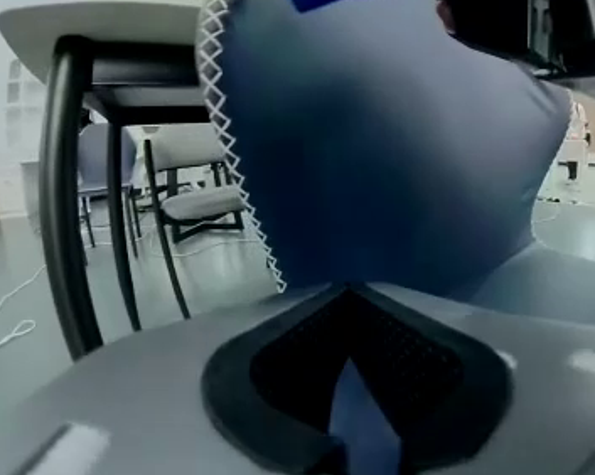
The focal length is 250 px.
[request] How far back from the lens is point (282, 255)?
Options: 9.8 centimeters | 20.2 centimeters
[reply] 20.2 centimeters
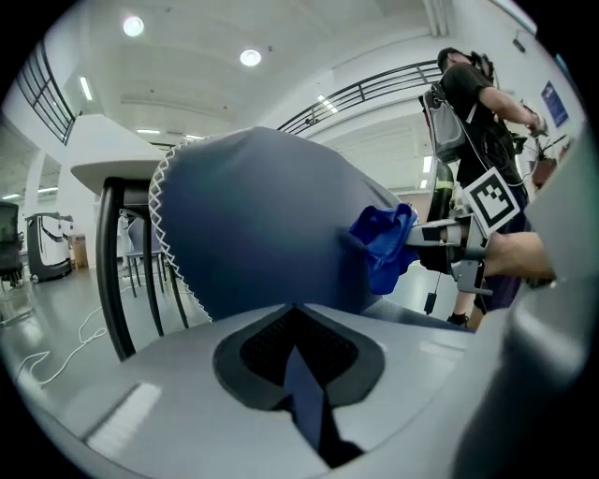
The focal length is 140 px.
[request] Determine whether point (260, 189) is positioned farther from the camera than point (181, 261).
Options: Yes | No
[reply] Yes
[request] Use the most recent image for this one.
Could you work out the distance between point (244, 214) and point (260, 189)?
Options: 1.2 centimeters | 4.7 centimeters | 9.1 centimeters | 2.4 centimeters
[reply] 4.7 centimeters
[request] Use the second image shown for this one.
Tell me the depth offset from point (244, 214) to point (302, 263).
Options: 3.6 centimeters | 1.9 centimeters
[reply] 3.6 centimeters
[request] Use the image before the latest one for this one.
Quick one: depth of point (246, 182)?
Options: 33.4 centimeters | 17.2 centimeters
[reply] 17.2 centimeters
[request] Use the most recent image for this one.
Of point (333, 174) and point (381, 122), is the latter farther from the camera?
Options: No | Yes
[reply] Yes
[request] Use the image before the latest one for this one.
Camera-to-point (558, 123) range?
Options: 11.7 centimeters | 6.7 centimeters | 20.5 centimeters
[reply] 20.5 centimeters
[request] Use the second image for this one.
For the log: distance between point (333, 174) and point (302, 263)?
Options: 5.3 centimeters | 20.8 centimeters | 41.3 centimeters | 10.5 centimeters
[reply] 20.8 centimeters
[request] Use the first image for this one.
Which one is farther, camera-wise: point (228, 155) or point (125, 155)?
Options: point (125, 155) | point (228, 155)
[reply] point (125, 155)
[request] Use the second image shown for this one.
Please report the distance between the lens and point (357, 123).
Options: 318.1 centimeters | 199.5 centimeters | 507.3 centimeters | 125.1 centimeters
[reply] 199.5 centimeters
